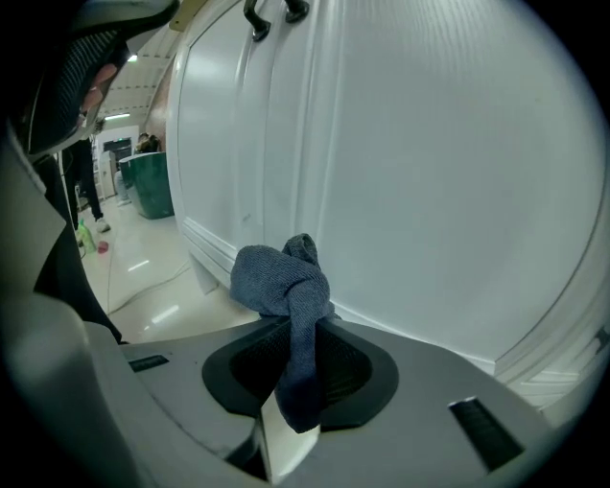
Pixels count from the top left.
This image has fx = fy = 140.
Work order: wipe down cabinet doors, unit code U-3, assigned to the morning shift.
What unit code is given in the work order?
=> The work order gives the unit code U-3.
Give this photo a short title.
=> Gripper holding a cloth
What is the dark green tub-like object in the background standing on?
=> The dark green tub-like object is standing on the pale, shiny floor.
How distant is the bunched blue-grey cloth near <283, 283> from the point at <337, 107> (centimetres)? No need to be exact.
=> 12
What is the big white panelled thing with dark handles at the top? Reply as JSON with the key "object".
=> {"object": "cabinet"}
